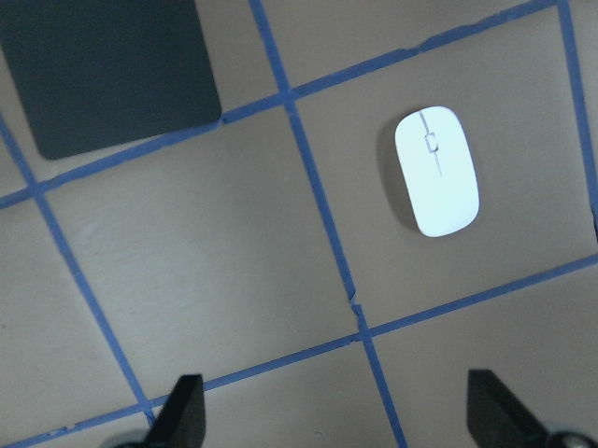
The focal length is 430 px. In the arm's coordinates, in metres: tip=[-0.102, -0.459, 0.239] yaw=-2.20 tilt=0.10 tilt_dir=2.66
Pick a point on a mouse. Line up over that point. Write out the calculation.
Mouse: pixel (433, 148)
Going straight down, the gripper lands at: (310, 231)
Gap right in the image ≈ 0.102 m
Gap up in the image ≈ 0.073 m
Image right, in the arm's axes = (cos(yaw), sin(yaw)) = (cos(-2.20), sin(-2.20)) = (-0.589, -0.808)
Image up, in the arm's axes = (-sin(yaw), cos(yaw)) = (0.808, -0.589)
Move = gap right × image right + gap up × image up = 0.102 × (-0.589, -0.808) + 0.073 × (0.808, -0.589) = (-0.001, -0.125) m
Target = tip + move = (-0.102, -0.459) + (-0.001, -0.125) = (-0.103, -0.584) m
Distance to move = √((-0.001)² + (-0.125)²) = 0.125 m
Lined up to begin with (within 0.02 m)? 0.125 ≥ 0.02, so no
